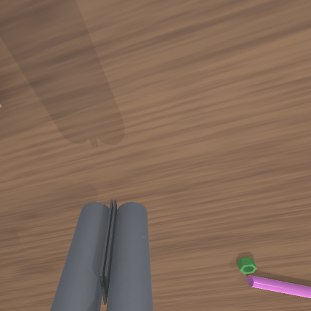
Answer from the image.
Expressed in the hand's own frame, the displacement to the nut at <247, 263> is 8.2 centimetres right, 6.2 centimetres down and 1.7 centimetres forward.
